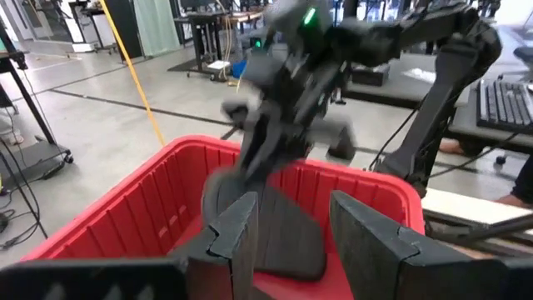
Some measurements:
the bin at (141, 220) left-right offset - Left 0.22 m
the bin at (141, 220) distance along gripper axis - 0.29 m
